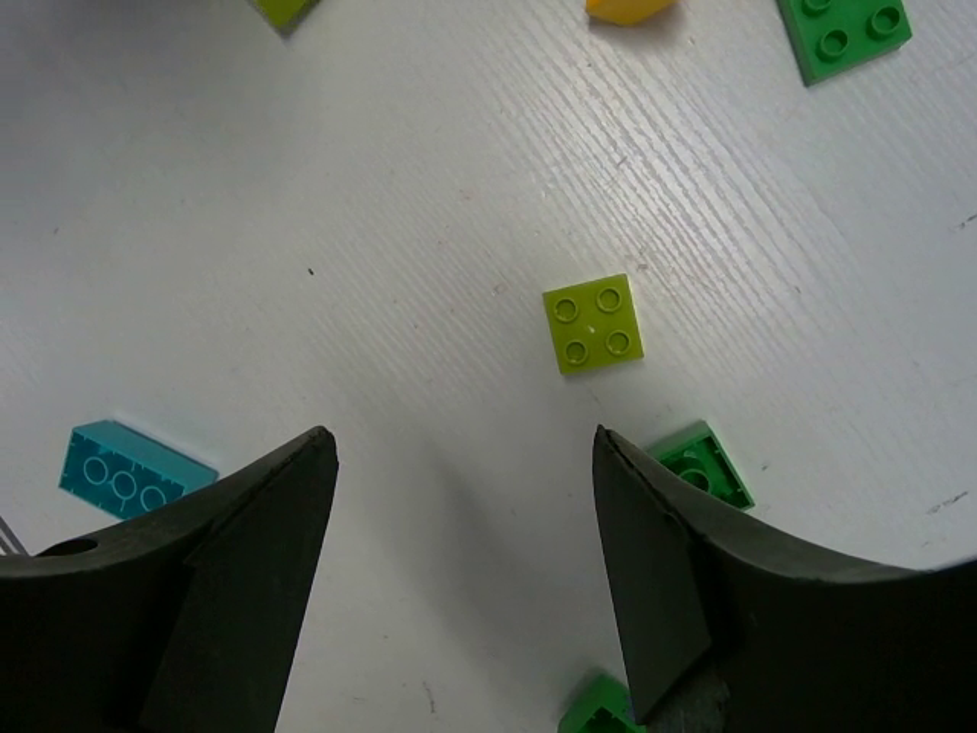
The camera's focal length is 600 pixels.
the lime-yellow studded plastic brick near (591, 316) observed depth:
22.0 centimetres
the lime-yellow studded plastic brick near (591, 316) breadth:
3.1 centimetres
